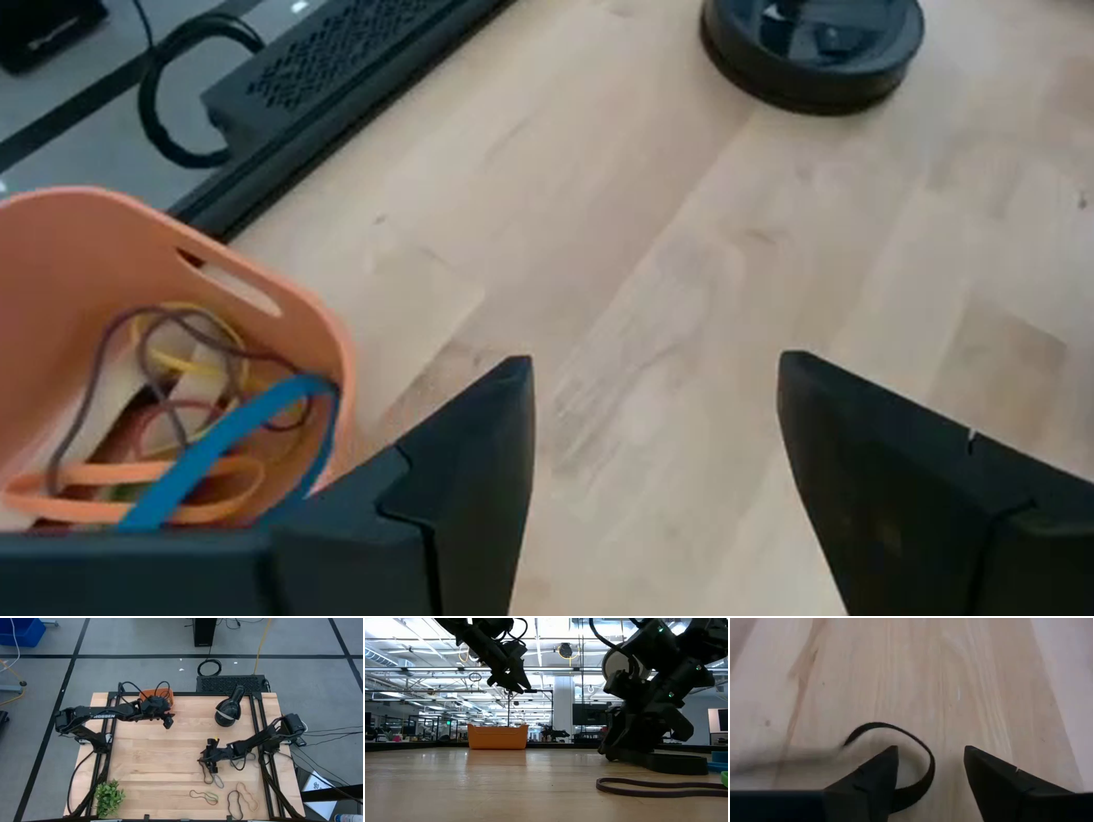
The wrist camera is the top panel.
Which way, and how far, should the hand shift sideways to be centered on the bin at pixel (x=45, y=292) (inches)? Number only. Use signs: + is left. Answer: 8.1
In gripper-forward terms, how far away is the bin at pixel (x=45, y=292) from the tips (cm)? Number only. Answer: 12.2
